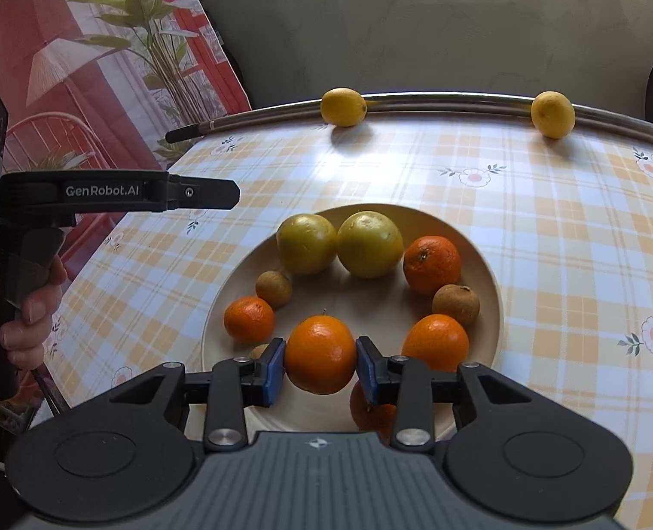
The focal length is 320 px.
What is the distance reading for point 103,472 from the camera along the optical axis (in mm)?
38

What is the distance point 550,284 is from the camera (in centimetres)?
18.6

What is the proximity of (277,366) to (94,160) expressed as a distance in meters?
0.859

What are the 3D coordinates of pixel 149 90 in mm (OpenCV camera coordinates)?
(-498, -496, 708)

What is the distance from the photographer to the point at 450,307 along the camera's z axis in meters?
0.173

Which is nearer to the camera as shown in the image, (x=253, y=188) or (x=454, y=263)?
(x=454, y=263)

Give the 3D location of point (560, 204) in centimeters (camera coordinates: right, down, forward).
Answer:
(20.7, -5.3, 22.4)

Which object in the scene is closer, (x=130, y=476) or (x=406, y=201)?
(x=130, y=476)

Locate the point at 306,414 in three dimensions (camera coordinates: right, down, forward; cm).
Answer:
(-1.2, 9.1, 18.0)

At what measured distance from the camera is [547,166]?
0.258 meters

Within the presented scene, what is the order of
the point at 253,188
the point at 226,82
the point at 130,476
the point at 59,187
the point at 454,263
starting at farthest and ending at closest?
the point at 226,82 > the point at 253,188 > the point at 454,263 > the point at 59,187 > the point at 130,476

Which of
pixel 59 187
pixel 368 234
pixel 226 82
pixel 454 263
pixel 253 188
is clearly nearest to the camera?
pixel 59 187

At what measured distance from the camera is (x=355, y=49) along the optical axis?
3.957 ft

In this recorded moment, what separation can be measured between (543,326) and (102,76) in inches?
39.19

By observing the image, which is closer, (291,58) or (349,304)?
(349,304)

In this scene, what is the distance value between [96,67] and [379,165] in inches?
31.69

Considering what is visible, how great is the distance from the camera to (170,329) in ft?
0.866

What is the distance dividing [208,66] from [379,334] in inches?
39.13

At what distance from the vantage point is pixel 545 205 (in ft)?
0.752

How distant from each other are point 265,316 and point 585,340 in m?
0.216

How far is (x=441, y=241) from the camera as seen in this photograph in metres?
0.195

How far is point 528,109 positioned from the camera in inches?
12.20

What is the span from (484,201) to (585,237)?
3.82 inches
